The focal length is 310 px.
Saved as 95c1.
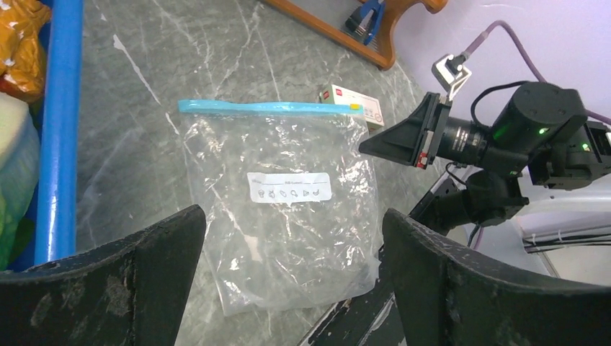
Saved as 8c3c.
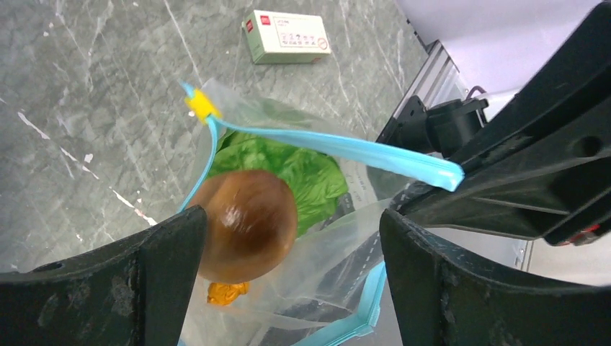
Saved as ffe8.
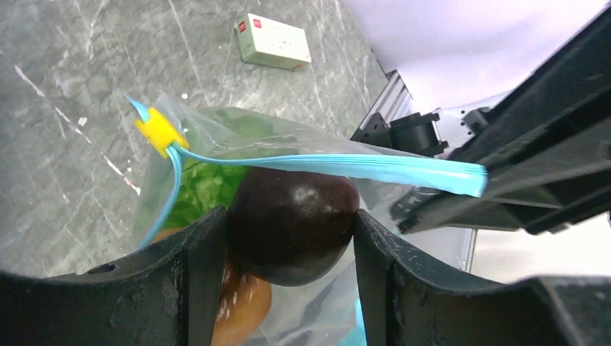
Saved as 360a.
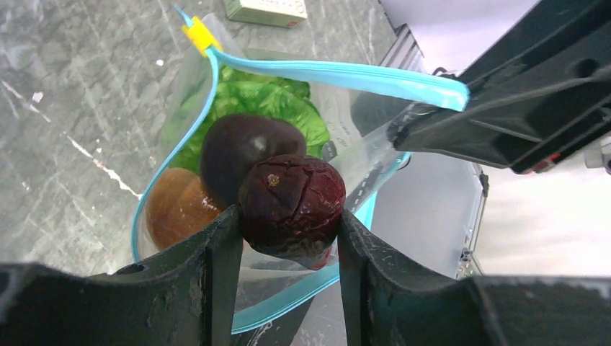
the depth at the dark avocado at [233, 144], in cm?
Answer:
Depth: 15.6 centimetres.
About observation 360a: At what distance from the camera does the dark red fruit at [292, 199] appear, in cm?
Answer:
The dark red fruit at [292, 199] sits about 12.4 centimetres away.
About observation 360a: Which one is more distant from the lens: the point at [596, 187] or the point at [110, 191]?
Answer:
It would be the point at [596, 187].
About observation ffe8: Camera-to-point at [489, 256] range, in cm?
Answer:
Depth: 131.0 centimetres.
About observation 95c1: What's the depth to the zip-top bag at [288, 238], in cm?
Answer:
Close to 40.8 centimetres.
